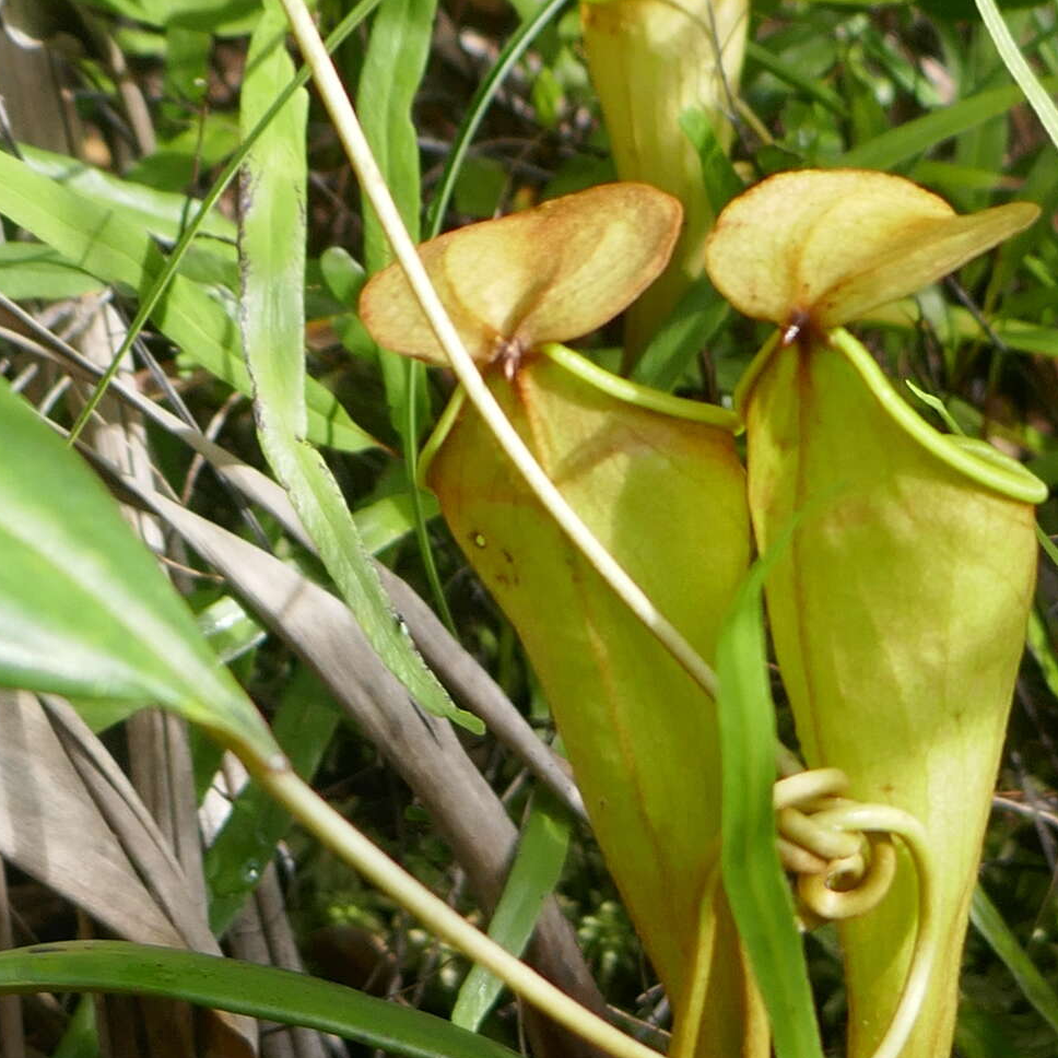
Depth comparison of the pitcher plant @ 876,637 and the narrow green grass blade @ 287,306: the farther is the narrow green grass blade.
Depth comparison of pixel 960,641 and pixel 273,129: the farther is pixel 273,129.
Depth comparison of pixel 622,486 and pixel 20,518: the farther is pixel 622,486.
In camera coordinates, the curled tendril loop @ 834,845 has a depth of 0.284 m.
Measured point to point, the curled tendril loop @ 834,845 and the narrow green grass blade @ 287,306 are 0.147 m apart.
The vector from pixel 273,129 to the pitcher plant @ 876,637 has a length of 0.160 m.
